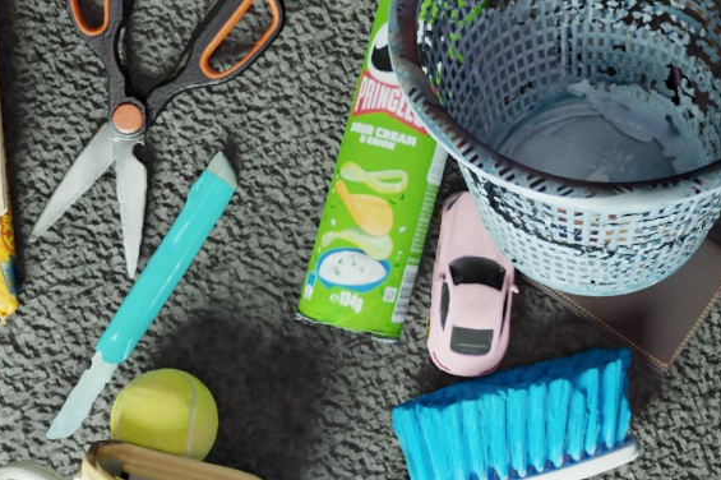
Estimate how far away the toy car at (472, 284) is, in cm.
76.5
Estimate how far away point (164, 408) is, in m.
0.692
